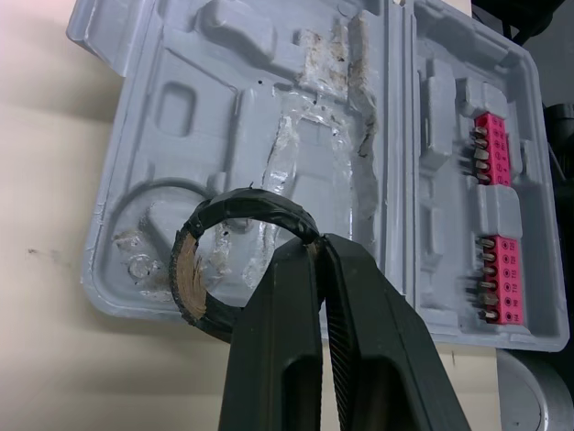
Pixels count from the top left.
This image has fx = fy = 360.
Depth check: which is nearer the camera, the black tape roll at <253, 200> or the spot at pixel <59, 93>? The black tape roll at <253, 200>
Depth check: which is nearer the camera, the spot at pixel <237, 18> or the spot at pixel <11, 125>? The spot at pixel <11, 125>
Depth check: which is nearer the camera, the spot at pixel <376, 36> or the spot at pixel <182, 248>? The spot at pixel <182, 248>
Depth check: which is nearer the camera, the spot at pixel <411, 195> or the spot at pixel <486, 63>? The spot at pixel <411, 195>
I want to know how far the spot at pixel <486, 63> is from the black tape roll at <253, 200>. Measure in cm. 23.5 centimeters
